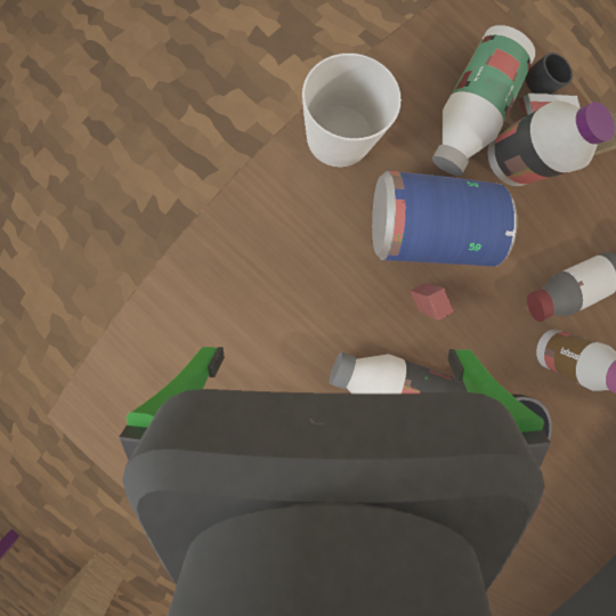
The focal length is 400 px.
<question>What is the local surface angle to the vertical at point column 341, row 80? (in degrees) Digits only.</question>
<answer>2</answer>
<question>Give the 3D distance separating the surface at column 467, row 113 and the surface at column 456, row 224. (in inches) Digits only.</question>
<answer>4</answer>
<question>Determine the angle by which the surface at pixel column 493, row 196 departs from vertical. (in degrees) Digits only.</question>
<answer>57</answer>
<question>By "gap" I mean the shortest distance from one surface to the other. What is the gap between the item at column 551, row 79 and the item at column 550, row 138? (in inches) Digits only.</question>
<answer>2</answer>
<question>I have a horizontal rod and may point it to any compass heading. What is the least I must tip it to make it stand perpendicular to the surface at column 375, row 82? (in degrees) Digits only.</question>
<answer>2</answer>
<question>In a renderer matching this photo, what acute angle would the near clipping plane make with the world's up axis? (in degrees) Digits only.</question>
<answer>83</answer>
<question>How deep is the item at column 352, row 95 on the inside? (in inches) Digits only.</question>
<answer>4</answer>
